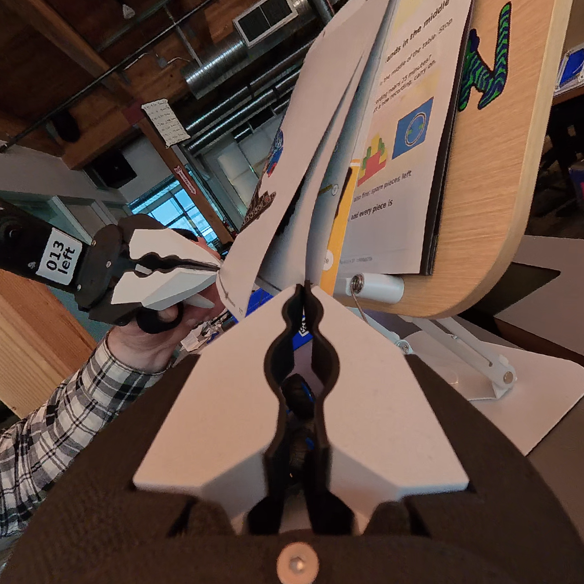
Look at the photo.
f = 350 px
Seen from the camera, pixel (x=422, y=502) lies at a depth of 0.06 m.
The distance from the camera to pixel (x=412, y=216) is 0.19 m.
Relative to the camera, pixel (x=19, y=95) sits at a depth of 4.19 m.
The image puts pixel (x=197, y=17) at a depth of 4.30 m.
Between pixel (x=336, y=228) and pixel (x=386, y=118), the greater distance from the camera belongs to pixel (x=386, y=118).
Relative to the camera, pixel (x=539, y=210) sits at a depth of 2.26 m.
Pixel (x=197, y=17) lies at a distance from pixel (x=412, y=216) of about 5.21 m.
